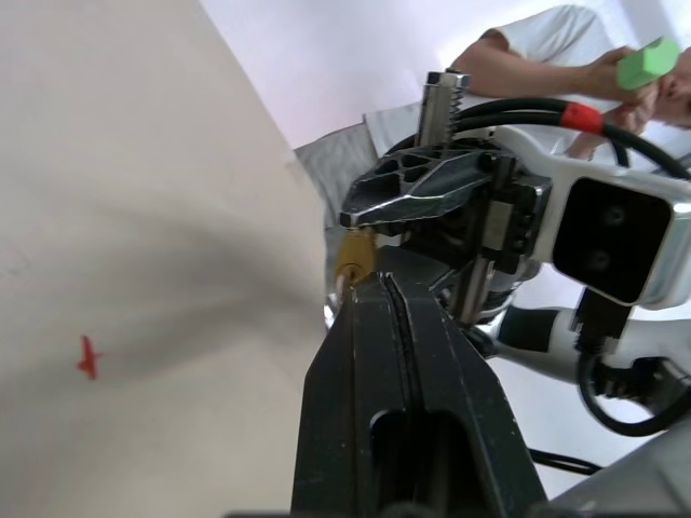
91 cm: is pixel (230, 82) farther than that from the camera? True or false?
False

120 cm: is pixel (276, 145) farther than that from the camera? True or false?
False

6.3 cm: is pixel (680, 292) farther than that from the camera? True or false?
True

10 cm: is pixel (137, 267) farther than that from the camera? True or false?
True

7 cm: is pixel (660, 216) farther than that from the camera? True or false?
True

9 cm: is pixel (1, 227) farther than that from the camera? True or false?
True

